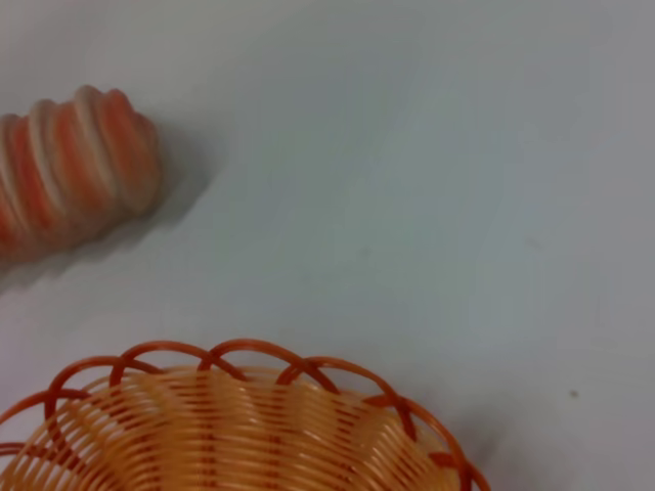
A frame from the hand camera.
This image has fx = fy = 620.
Operator: Give me the depth of the bread at (73, 165). Roughly is fine. Answer in a sentence.
Robot: Its depth is about 249 mm.
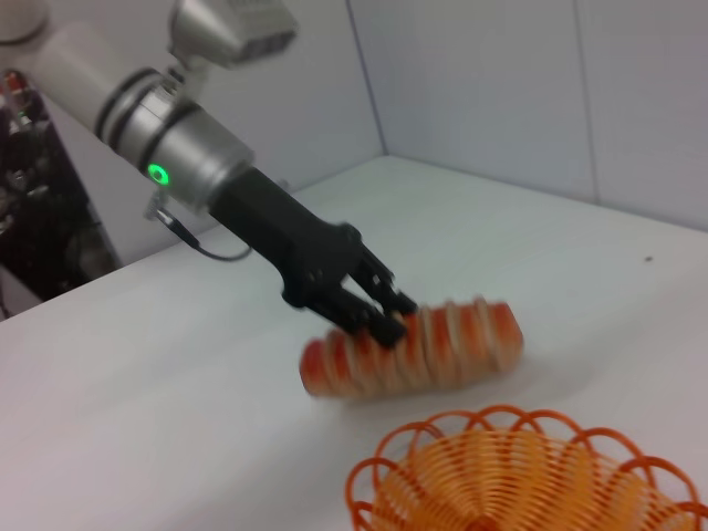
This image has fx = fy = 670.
Operator: Give me the depth of the spot at pixel (104, 100). Roughly is fine. Answer in a sentence.
Robot: Its depth is about 368 mm.
